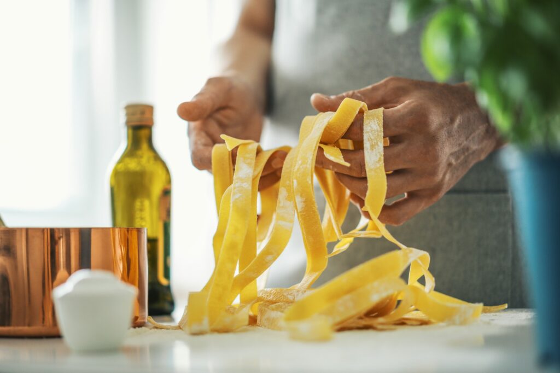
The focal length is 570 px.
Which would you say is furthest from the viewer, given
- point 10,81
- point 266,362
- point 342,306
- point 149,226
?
point 10,81

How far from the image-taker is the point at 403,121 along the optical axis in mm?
655

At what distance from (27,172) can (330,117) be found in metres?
1.56

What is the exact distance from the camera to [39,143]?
191 centimetres

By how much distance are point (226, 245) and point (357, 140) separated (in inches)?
8.4

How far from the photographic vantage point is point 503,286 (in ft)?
3.00

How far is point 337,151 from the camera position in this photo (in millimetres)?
602

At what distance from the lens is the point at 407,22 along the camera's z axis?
323 millimetres

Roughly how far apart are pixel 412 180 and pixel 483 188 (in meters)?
0.25

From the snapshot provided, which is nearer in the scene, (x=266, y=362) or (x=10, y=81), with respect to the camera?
(x=266, y=362)

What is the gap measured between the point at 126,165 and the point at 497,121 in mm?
622

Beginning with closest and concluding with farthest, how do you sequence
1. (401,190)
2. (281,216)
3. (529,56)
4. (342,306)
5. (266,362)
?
(529,56) < (266,362) < (342,306) < (281,216) < (401,190)

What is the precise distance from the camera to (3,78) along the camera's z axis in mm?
1834

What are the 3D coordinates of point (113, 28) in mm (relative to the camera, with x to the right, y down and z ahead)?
(-612, -579, 2098)

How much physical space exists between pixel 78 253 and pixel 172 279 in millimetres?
1608

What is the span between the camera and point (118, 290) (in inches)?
15.6

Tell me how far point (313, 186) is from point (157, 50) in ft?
5.63

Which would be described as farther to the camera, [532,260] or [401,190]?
[401,190]

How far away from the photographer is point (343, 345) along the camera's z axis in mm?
417

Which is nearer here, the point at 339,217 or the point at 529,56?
the point at 529,56

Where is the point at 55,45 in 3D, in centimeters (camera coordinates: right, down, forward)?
(-77, -49, 197)

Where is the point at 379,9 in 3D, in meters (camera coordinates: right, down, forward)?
(0.17, -0.30, 0.96)

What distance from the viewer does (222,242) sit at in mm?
586
